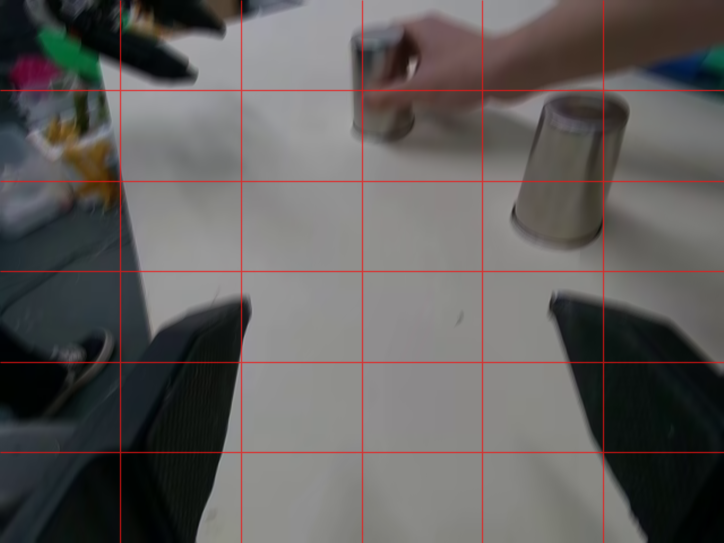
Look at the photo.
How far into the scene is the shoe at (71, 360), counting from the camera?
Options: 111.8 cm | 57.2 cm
111.8 cm
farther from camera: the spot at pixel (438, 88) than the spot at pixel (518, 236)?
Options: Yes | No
Yes
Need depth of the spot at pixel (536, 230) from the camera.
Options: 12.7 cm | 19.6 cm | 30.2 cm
30.2 cm
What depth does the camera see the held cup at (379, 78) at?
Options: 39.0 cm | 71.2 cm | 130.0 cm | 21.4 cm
39.0 cm
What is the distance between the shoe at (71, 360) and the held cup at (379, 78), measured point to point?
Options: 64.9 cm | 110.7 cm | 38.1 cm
110.7 cm
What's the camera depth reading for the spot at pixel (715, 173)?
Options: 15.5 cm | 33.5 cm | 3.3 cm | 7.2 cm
33.5 cm
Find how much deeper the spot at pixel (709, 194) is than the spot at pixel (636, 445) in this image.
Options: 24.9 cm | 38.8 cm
24.9 cm
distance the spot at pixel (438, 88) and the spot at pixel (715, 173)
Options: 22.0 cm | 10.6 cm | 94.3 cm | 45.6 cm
22.0 cm
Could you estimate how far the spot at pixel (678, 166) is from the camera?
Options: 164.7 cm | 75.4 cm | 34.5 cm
34.5 cm
